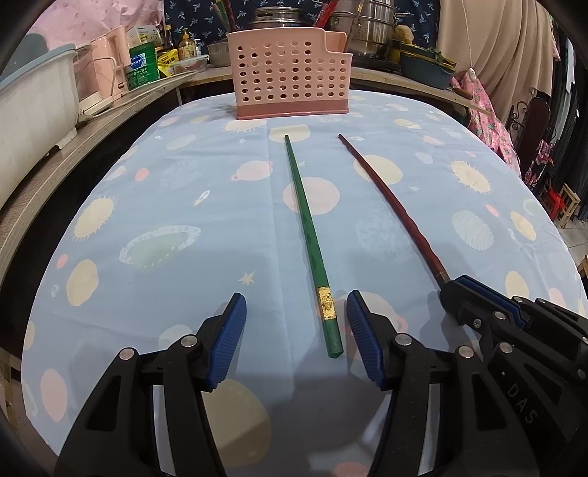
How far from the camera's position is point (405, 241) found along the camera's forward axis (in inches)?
6.02

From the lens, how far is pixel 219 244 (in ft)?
0.505

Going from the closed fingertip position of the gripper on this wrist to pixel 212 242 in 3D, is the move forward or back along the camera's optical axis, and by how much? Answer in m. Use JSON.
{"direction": "forward", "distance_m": 0.025}

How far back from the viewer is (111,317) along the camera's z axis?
4.42 inches

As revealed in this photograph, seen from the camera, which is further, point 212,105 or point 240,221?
point 212,105

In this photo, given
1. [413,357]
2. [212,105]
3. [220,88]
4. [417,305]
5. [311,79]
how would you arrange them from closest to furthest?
[413,357]
[417,305]
[311,79]
[212,105]
[220,88]

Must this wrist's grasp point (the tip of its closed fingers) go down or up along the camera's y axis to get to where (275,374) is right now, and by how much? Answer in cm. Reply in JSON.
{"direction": "down", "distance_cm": 3.5}

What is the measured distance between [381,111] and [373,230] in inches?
12.11

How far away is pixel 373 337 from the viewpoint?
0.080 metres

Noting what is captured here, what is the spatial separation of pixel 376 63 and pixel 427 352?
36.98 inches

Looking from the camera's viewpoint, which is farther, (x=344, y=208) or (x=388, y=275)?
(x=344, y=208)

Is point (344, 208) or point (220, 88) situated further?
point (220, 88)

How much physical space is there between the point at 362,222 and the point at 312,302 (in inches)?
2.98

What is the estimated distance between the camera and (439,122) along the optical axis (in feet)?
1.130

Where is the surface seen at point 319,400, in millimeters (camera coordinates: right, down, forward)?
(12, 81, 90)

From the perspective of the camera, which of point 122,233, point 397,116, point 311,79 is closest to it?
point 122,233

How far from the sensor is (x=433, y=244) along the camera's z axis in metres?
0.151

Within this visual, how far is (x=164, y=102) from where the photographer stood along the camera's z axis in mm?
451

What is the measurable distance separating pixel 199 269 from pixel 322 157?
16.5 centimetres

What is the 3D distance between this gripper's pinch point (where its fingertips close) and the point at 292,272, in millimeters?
16

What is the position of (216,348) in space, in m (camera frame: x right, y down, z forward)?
(-0.030, 0.042, 0.074)

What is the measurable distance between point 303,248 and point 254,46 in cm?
29.2

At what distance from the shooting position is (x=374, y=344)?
7.6 cm

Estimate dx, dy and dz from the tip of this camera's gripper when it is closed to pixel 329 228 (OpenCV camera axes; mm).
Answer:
(25, -42, 32)

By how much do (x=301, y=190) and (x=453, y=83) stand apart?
1.218 metres

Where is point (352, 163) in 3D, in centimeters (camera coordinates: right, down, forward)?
(5.9, -7.6, 21.8)

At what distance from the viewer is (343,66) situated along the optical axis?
268 millimetres
